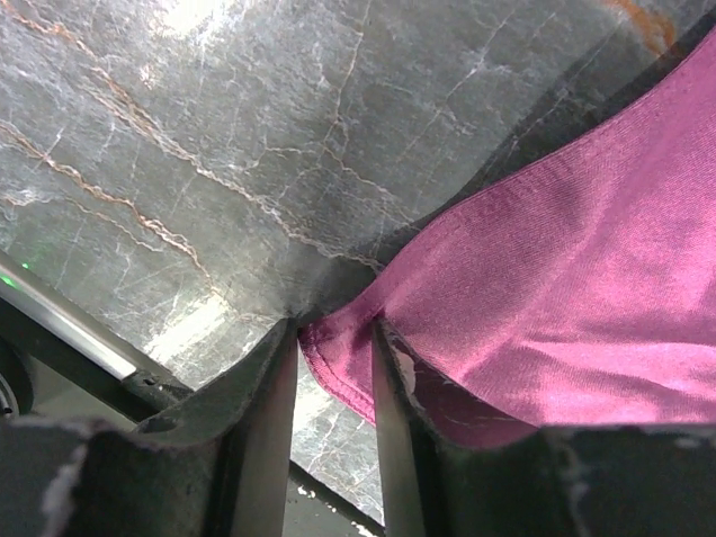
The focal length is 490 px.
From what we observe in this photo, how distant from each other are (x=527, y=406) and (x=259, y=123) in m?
0.126

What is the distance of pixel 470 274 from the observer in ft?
0.454

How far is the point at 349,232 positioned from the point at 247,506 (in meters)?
0.082

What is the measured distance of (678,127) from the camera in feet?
0.385

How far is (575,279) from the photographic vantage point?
0.139 meters

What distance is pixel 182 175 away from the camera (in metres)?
0.124

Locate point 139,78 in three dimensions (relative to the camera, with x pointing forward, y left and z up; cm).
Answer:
(11.1, 5.1, 4.4)

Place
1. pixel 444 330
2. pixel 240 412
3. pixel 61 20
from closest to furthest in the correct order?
1. pixel 240 412
2. pixel 61 20
3. pixel 444 330

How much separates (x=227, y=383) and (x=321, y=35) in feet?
0.252

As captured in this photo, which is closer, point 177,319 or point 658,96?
point 658,96

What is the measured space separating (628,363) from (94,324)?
0.171 meters

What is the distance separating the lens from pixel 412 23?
0.346ft

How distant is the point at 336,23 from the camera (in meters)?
0.105

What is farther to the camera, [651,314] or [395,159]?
[651,314]

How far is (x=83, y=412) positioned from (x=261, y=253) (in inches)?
3.48

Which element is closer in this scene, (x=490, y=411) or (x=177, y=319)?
(x=490, y=411)

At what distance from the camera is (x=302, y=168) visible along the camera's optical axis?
12.3 centimetres

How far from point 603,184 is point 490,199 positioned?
2.8 cm

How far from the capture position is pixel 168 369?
6.37 inches

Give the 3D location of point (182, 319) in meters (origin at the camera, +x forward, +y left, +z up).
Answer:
(0.150, 0.055, -0.016)

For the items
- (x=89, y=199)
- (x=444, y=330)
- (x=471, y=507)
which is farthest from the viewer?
(x=444, y=330)

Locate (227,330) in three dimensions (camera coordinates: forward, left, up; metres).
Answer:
(0.153, 0.041, -0.020)

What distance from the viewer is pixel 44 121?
0.382 ft
